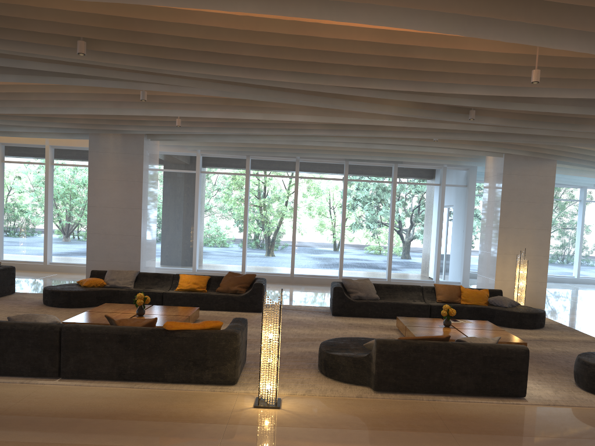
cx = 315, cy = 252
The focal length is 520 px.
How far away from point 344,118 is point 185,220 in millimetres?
7292

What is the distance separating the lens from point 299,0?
4.24m

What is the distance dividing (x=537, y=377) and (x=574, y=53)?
3871 millimetres

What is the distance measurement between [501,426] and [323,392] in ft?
5.88

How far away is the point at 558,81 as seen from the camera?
6236 mm

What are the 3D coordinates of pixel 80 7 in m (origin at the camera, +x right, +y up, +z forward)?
(-2.39, 2.49, 5.24)

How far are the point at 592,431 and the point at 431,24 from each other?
3.99m

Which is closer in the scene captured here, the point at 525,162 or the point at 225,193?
the point at 525,162

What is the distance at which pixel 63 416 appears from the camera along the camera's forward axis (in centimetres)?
454

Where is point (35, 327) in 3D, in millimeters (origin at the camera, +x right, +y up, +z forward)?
(-2952, -786, 5429)

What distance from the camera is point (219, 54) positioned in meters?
5.97

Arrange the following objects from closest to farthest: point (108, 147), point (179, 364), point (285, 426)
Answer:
point (285, 426) < point (179, 364) < point (108, 147)

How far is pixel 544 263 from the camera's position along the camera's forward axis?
12.2m

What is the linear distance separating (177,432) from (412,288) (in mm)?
7014

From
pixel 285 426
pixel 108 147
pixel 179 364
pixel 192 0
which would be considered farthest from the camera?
pixel 108 147

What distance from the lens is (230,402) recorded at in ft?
16.7

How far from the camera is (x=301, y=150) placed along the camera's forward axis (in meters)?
13.7

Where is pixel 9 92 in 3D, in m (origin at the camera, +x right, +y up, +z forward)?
(-5.24, 2.76, 8.83)

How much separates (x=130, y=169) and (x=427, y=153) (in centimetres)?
737

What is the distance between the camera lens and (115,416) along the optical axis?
4609mm

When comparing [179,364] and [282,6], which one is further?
[179,364]

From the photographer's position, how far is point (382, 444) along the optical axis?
431cm
